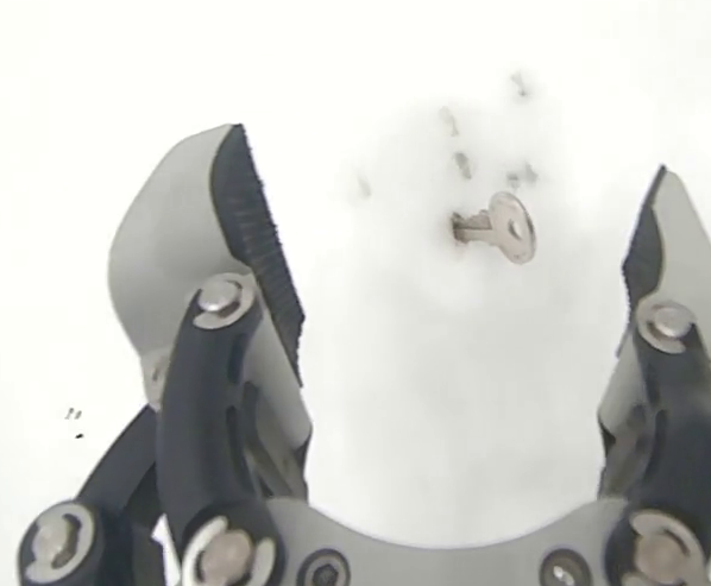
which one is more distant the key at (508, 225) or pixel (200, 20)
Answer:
That would be pixel (200, 20).
